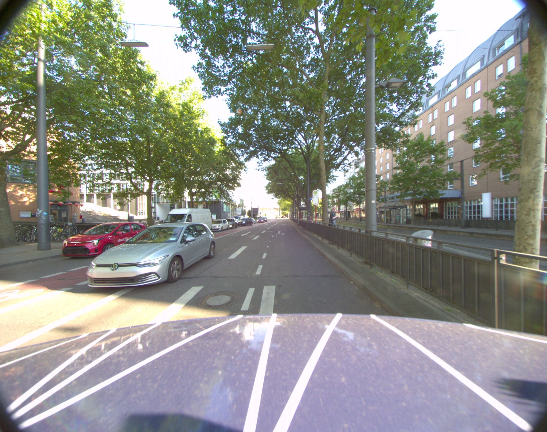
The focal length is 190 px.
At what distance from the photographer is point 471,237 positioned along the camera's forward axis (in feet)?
44.8

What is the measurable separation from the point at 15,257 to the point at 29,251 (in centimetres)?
211

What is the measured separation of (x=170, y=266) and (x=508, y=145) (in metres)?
21.1

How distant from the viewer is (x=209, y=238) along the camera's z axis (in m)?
7.19

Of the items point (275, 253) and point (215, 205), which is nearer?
point (275, 253)

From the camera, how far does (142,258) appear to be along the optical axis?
4.36 metres

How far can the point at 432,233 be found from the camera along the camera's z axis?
16.9m

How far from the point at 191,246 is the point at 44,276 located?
5158 millimetres

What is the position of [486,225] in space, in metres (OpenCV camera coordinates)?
(17.46, 0.59, 15.81)

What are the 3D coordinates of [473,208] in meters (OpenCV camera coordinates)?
(34.38, -1.59, 33.12)

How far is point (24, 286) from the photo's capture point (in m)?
5.21

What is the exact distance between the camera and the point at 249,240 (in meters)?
13.7

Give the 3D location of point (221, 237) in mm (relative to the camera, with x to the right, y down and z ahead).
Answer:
(-4540, 1655, 16550)

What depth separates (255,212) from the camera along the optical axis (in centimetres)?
6977

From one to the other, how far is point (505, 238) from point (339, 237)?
475 inches

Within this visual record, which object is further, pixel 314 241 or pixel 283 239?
pixel 283 239

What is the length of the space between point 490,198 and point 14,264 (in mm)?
44904

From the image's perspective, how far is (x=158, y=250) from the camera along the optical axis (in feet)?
15.8

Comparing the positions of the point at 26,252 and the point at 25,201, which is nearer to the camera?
the point at 26,252

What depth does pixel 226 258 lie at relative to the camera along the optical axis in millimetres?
7939

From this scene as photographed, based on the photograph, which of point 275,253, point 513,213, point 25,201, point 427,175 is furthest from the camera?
point 25,201

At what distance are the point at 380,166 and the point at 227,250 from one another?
199 feet

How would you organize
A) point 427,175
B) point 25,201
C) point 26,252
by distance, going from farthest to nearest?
point 25,201 → point 427,175 → point 26,252
